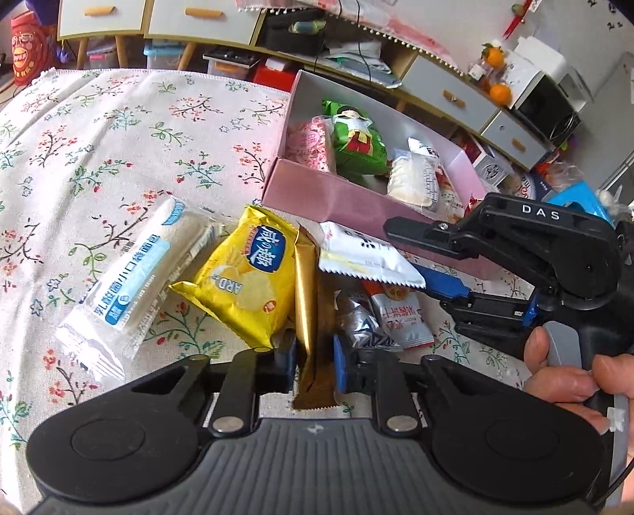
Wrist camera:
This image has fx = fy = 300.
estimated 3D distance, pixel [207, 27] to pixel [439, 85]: 32.8 inches
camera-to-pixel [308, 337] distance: 5.1 inches
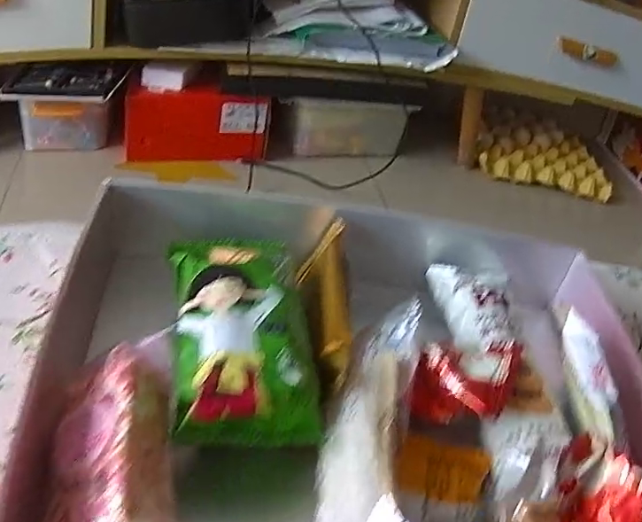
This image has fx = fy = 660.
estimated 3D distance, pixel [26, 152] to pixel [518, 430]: 38.1 inches
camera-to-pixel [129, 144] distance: 38.8 inches
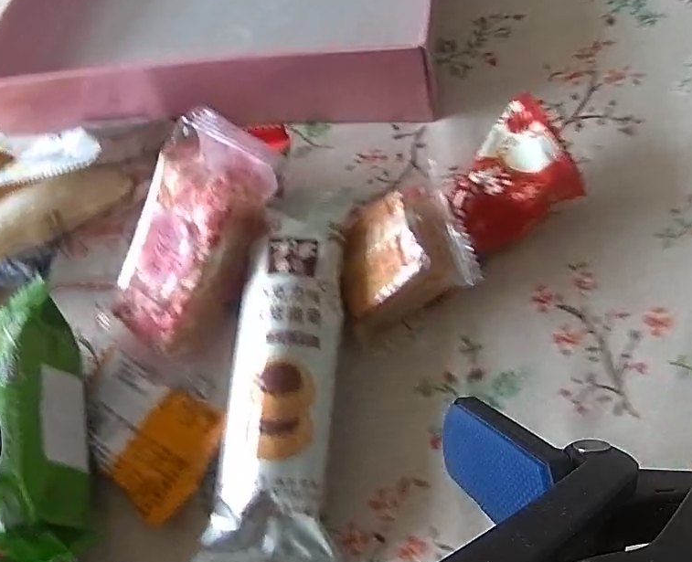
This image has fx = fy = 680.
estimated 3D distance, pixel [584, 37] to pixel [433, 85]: 3.4 inches
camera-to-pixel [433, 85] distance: 10.9 inches
